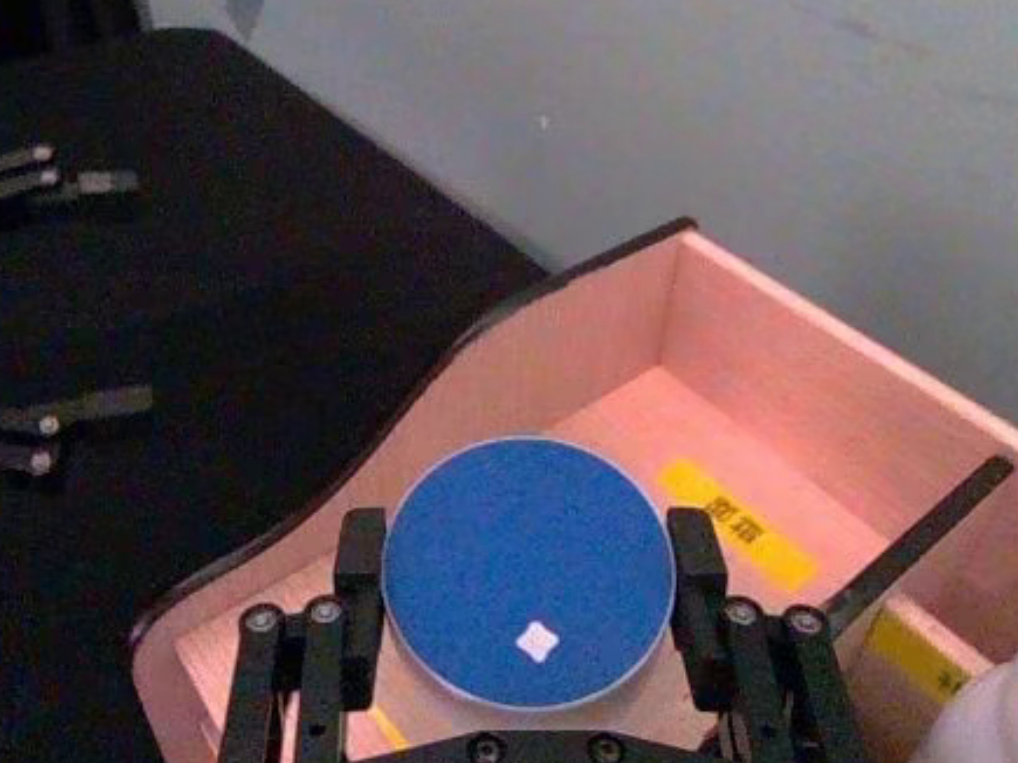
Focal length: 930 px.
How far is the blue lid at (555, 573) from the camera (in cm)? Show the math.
True size ~ 4.6 cm
Edge pixels: (384, 573), (672, 573)
Size in the image = 672 - 384 = 288 px
Depth = focal length * true size / size in the image = 930 * 4.6 / 288 = 14.9 cm
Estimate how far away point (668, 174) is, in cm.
40.7
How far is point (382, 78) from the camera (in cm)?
57.5
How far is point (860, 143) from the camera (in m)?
0.326
